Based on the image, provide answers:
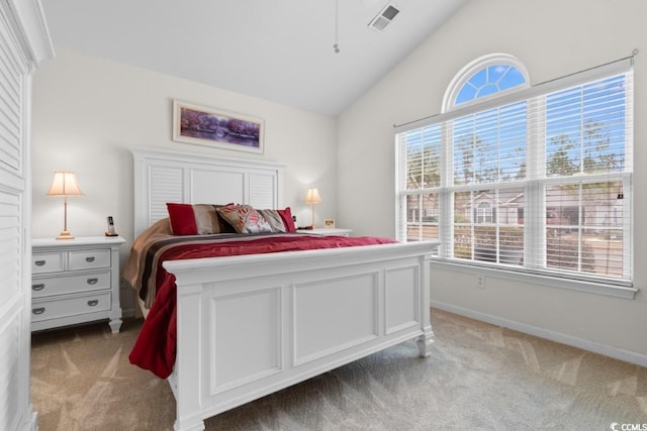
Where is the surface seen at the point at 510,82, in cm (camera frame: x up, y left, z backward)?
(120, -168, -281)

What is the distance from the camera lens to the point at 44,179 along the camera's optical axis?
268 centimetres

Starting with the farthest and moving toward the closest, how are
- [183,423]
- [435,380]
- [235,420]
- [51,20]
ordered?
[51,20], [435,380], [235,420], [183,423]

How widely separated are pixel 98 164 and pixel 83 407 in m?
2.16

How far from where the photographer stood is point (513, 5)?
2707mm

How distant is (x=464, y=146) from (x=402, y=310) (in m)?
1.92

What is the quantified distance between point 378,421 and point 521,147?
2473mm

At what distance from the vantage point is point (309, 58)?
3.42 metres

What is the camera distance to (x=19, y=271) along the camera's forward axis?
1240mm

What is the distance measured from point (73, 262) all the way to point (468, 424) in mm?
2886

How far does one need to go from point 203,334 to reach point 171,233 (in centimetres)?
189

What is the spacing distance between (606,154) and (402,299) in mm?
1825

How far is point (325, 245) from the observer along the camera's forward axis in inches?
71.5

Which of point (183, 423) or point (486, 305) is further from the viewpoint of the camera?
point (486, 305)

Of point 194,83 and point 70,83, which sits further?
point 194,83

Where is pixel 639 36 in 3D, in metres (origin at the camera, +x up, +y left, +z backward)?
(1.19, -2.11, -2.08)

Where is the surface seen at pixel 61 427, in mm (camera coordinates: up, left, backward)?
(-986, 1219, -1447)

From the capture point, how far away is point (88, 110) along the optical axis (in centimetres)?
287

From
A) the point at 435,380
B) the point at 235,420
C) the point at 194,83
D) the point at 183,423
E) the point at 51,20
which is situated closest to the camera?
the point at 183,423

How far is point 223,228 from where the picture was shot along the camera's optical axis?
9.78 ft

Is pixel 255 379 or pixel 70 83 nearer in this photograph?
pixel 255 379

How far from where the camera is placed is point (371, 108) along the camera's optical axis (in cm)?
407

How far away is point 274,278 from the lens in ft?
4.87
